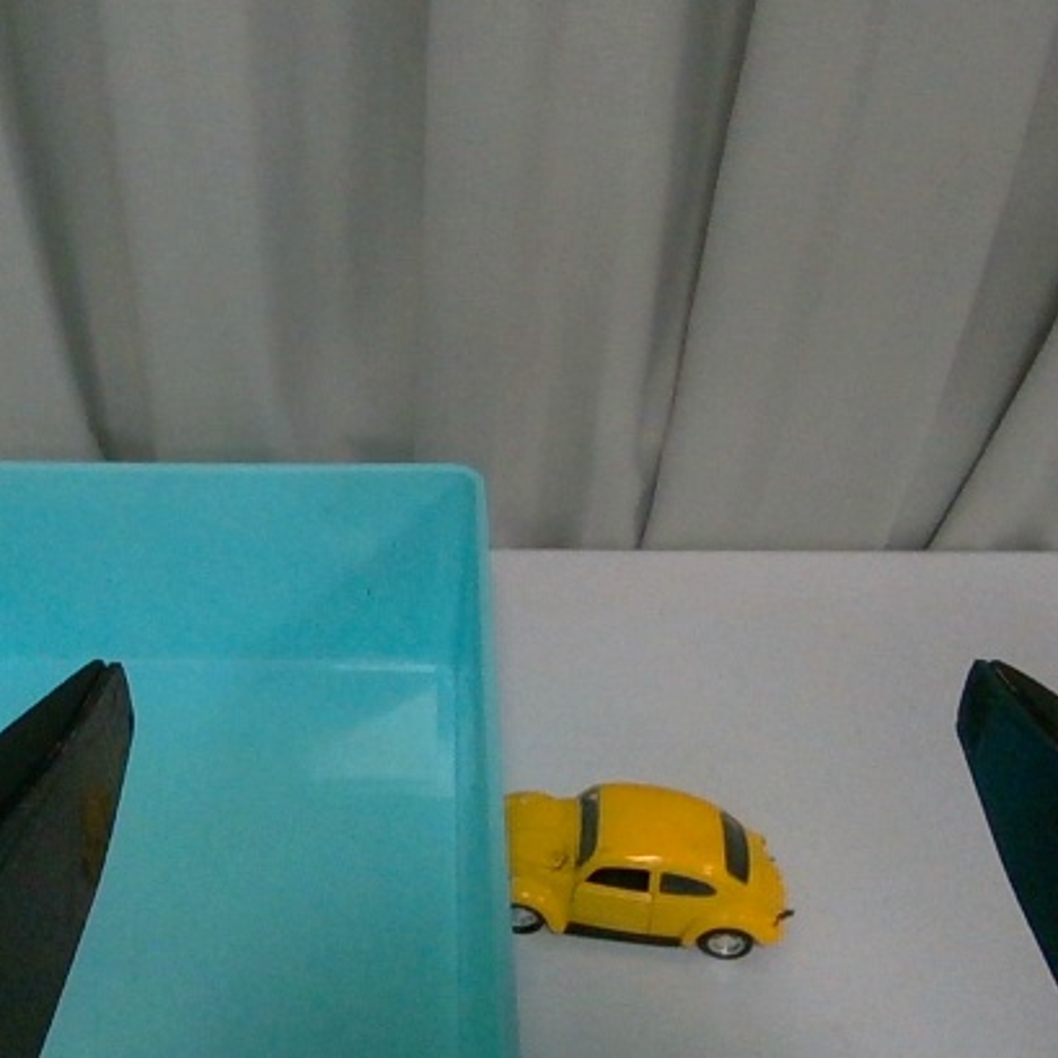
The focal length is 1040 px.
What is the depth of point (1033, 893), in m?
0.090
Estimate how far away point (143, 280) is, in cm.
45.1
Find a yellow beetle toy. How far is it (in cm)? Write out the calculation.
Position in the image: (645, 865)
Edge pixels: (637, 939), (658, 788)
Span in the image = sqrt((658 - 637)^2 + (939 - 788)^2) = 152 px
Real span: about 5.0 cm
Depth = focal length * real span / span in the image = 1040 * 5.0 / 152 = 34.2 cm
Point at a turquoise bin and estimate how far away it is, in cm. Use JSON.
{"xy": [477, 596], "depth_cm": 36.7}
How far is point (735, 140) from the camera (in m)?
0.422
